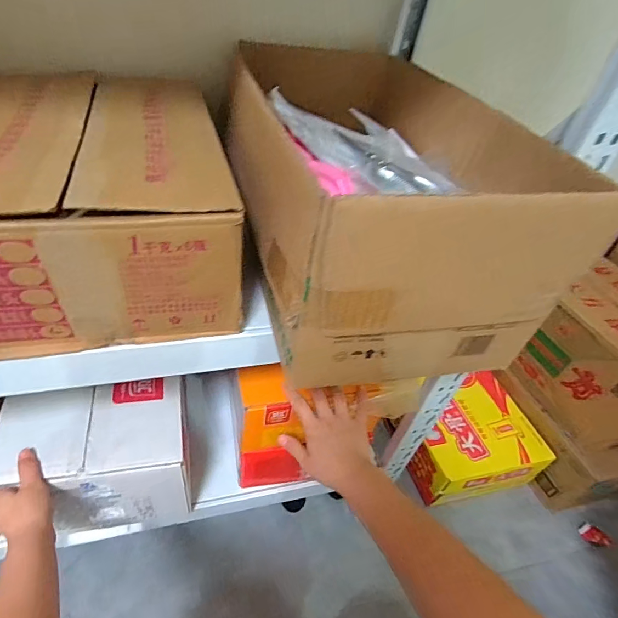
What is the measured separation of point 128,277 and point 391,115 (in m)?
0.500

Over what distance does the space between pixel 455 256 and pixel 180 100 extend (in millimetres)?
384

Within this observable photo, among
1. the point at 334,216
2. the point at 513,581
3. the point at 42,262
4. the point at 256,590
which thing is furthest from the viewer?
the point at 513,581

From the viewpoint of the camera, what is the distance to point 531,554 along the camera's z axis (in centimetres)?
96.9

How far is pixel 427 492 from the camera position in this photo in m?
0.974

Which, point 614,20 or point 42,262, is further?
point 614,20

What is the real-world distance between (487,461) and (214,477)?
0.646m

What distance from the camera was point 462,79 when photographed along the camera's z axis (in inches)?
21.54

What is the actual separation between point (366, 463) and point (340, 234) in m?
0.315

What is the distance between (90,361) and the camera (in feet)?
1.452

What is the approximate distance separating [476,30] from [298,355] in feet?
1.544

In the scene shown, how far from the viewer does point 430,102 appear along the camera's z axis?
1.856ft

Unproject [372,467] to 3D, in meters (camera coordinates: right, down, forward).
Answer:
(0.071, 0.186, 0.462)

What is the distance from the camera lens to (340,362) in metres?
0.350

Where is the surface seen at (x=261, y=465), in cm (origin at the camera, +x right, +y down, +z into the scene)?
(-8.4, 26.7, 65.8)

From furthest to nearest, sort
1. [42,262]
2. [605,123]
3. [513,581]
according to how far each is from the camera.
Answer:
1. [513,581]
2. [605,123]
3. [42,262]

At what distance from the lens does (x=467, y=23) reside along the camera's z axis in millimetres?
526

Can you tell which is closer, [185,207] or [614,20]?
[185,207]

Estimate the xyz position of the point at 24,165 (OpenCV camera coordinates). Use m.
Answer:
(-0.234, -0.118, 0.312)

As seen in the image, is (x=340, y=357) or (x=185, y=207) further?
(x=340, y=357)

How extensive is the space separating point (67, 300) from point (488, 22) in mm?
557

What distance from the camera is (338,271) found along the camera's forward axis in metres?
0.276

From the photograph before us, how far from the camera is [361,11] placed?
2.208 feet
